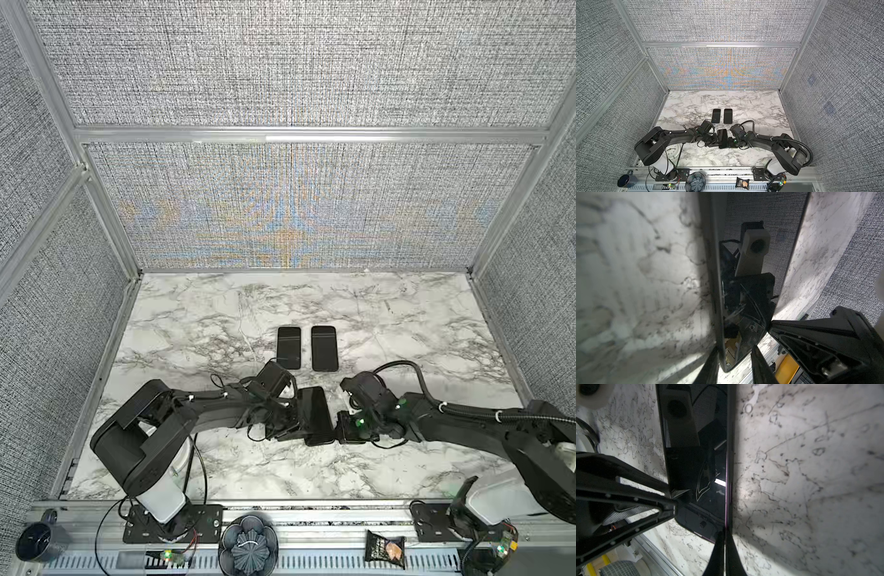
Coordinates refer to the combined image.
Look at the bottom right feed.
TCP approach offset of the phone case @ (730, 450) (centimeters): 2.1
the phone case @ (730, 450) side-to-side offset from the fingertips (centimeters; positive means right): 0.5
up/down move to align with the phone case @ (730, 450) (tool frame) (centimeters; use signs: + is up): 6.7
